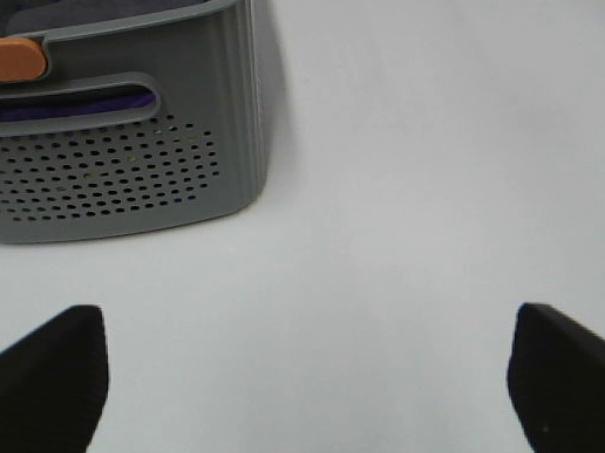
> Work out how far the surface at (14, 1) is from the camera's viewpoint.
55.5 centimetres.
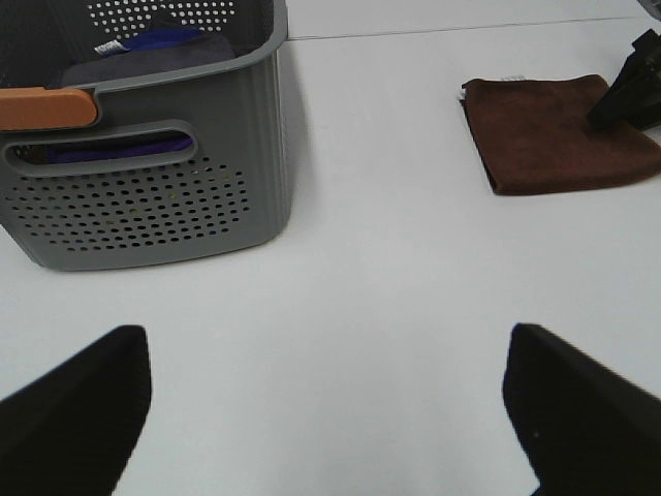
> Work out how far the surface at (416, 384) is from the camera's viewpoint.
36.4 centimetres.
